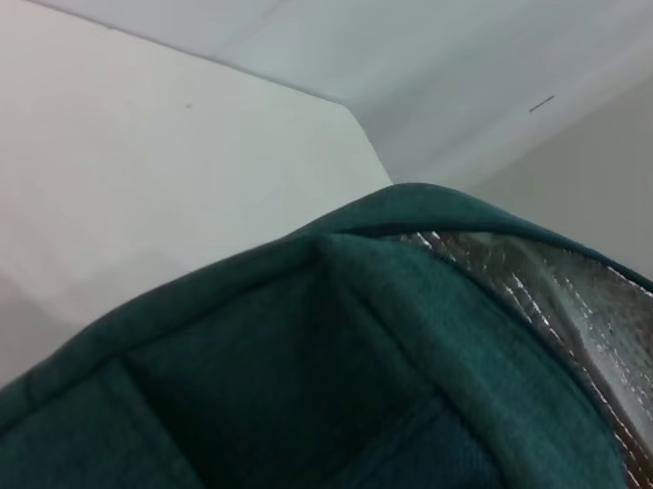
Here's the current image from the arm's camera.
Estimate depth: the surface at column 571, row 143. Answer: Somewhere near 140.3 centimeters.
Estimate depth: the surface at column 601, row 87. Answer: Somewhere near 123.6 centimeters.
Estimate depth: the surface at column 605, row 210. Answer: Somewhere near 140.5 centimeters.
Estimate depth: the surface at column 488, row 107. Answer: Somewhere near 102.8 centimeters.
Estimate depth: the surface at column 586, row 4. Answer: Somewhere near 83.2 centimeters.
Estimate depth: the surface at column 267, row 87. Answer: Somewhere near 65.0 centimeters.
